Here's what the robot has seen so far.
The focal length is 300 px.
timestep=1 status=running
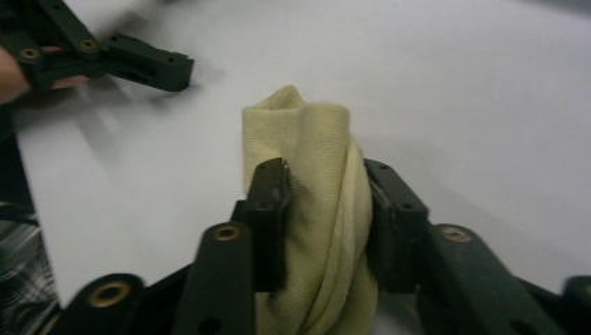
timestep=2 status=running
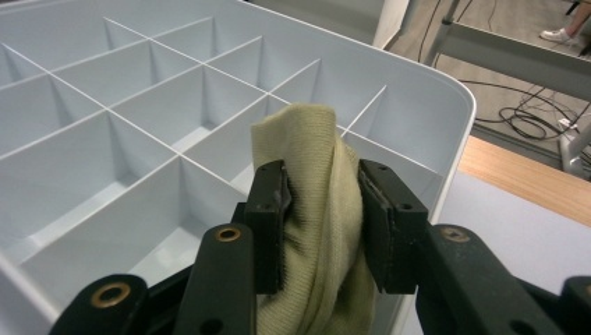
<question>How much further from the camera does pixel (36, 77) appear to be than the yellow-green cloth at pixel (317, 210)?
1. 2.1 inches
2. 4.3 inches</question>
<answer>2</answer>
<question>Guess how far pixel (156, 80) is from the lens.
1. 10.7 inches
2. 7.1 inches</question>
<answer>1</answer>
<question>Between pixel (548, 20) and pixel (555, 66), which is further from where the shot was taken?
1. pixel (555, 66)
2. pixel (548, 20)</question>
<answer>2</answer>
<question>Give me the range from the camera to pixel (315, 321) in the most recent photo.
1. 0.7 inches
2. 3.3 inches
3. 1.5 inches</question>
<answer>2</answer>
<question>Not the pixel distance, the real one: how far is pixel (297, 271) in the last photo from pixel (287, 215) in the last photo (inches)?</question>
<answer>0.6 inches</answer>
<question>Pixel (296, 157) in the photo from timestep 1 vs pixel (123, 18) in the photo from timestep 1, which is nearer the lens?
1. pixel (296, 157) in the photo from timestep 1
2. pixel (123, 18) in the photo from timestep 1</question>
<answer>1</answer>
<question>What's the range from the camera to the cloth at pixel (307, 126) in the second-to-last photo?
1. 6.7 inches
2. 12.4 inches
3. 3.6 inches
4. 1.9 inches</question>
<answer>3</answer>
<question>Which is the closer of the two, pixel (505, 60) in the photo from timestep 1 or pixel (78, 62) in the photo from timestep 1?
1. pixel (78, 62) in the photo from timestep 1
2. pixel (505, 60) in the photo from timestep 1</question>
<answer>2</answer>
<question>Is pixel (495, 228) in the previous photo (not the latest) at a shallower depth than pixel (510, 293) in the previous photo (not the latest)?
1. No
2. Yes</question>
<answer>1</answer>
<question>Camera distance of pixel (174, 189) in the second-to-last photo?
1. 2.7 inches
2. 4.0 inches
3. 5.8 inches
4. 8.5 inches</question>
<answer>3</answer>
